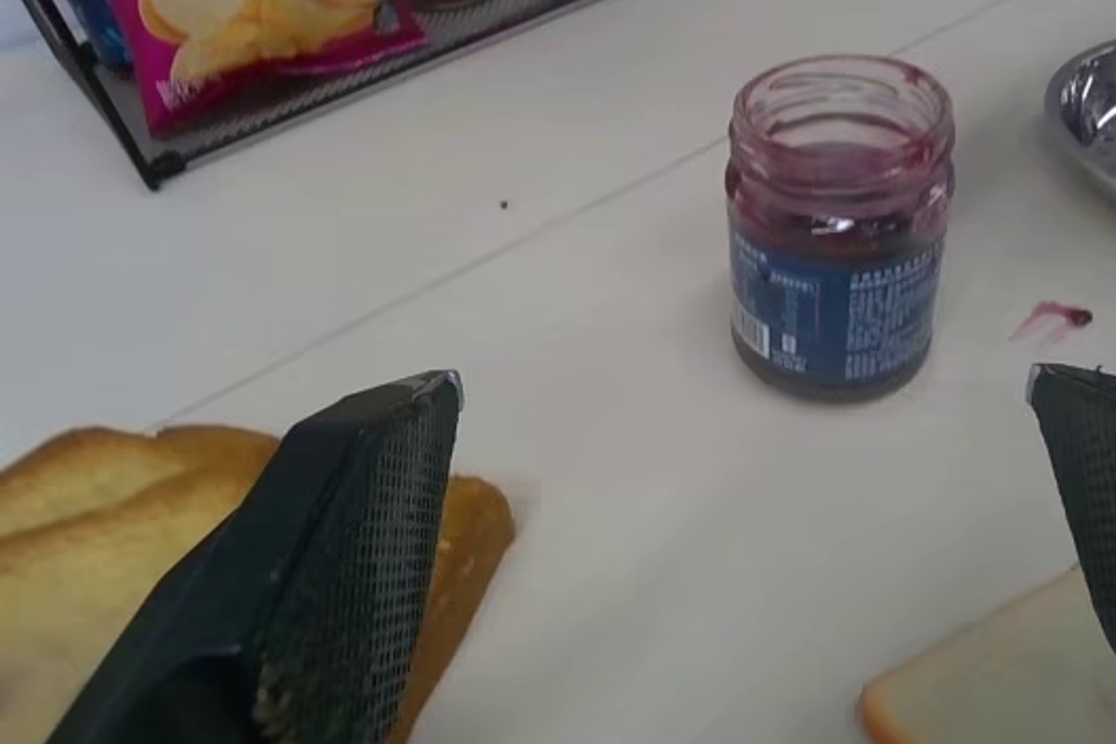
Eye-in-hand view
Question: Width of the jam jar near (838, 220) please.
[1] 5.3 cm
[2] 2.5 cm
Answer: 1

Question: How far into the scene is the jam jar near (838, 220), counting from the camera?
[1] 9.4 cm
[2] 19.2 cm
[3] 4.6 cm
[4] 2.3 cm
Answer: 2

Question: What's the span of the jam jar near (838, 220) along its longest direction?
[1] 15.6 cm
[2] 9.0 cm
[3] 27.2 cm
Answer: 2

